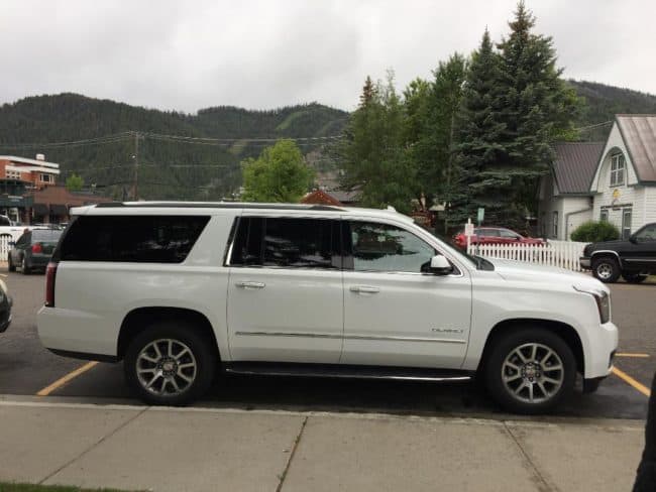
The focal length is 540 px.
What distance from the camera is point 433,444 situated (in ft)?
13.5

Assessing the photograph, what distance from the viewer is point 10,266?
61.4 feet

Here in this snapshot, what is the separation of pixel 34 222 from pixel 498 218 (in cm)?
6733

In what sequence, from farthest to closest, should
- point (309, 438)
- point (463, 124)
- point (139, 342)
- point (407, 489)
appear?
1. point (463, 124)
2. point (139, 342)
3. point (309, 438)
4. point (407, 489)

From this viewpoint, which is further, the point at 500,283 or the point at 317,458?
the point at 500,283

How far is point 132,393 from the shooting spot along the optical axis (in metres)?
5.46

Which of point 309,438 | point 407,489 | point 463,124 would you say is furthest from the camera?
point 463,124

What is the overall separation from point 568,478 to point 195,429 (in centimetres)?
276

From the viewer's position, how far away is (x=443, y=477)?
3566 mm

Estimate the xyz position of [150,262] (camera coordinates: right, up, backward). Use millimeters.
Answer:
(-1630, -153, -5000)

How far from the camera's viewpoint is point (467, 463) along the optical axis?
3.77m

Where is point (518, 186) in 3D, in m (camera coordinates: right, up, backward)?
(10.99, 3.47, -31.39)

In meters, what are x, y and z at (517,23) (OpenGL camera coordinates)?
(11.25, 13.23, -32.31)

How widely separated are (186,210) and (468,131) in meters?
28.8

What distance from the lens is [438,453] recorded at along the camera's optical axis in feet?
12.9

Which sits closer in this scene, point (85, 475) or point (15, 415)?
point (85, 475)

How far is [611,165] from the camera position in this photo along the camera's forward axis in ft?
96.7

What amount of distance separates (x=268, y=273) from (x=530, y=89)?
29.3 metres

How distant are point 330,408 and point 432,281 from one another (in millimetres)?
1537

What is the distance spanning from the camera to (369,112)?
3622 centimetres

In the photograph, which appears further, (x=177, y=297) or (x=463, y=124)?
(x=463, y=124)

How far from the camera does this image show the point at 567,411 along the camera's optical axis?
504cm

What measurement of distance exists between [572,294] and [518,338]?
0.60m
